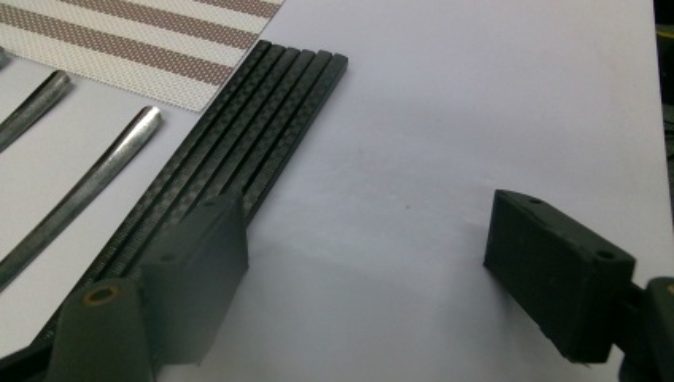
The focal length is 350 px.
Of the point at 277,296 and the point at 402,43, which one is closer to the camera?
the point at 277,296

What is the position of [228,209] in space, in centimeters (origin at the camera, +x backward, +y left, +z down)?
(-8.0, 2.5, 0.4)

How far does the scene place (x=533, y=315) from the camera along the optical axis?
75 mm

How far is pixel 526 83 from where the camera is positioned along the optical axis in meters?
0.141

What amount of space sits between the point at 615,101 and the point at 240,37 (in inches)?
6.27

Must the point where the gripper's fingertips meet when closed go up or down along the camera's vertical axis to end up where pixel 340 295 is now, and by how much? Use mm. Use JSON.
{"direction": "down", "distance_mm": 22}

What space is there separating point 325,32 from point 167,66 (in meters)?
0.070

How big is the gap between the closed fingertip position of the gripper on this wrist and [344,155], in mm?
25

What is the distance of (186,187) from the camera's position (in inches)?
4.46

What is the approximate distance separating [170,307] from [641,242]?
0.135 metres

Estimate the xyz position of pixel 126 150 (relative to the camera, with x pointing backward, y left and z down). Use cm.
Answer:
(-12.1, 7.4, -1.4)

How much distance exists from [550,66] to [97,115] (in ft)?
0.611

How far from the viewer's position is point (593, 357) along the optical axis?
65 mm

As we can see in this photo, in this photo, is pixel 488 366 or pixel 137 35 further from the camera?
pixel 137 35

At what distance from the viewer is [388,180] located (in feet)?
0.390

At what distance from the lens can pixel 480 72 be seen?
0.474 ft

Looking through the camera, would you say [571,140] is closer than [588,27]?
Yes

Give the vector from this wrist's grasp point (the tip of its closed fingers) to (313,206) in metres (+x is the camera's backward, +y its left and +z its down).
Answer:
(-0.002, 0.016, -0.003)

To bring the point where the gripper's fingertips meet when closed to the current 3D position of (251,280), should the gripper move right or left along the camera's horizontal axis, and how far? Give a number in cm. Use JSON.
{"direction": "left", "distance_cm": 3.4}

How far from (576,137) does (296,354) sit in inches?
4.91

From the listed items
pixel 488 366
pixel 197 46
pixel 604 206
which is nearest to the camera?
pixel 488 366

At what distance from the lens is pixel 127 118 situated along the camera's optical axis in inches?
5.18

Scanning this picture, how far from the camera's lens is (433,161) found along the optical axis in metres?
0.123

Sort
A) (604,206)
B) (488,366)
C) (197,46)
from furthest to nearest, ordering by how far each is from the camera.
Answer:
(197,46) → (604,206) → (488,366)

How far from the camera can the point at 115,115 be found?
0.435 ft

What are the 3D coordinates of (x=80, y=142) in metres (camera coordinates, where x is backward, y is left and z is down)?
(-0.126, 0.094, -0.018)

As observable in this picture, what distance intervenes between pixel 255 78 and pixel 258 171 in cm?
4.2
